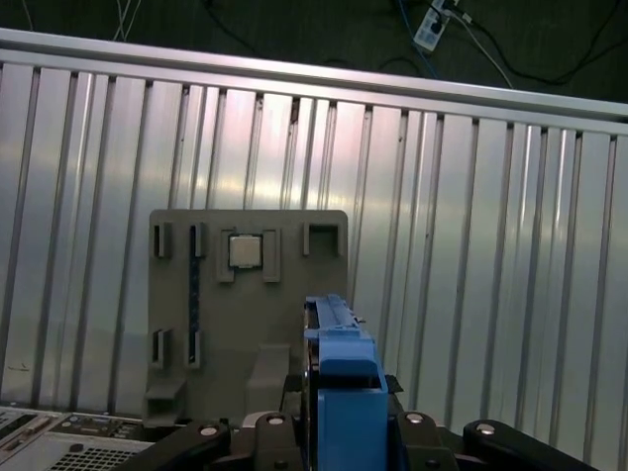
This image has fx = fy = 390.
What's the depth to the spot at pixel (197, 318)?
About 40.2 cm.

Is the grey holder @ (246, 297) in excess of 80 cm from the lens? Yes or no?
No.

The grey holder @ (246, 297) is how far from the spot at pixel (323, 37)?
About 112.8 cm.

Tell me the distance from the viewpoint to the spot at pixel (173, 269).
About 40.5 cm.

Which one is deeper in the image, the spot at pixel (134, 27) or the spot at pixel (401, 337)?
The spot at pixel (134, 27).

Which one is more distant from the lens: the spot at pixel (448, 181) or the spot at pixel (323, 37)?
The spot at pixel (323, 37).

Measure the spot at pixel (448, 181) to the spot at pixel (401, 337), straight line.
About 17.8 cm.

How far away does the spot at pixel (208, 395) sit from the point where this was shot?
About 40.3 cm.

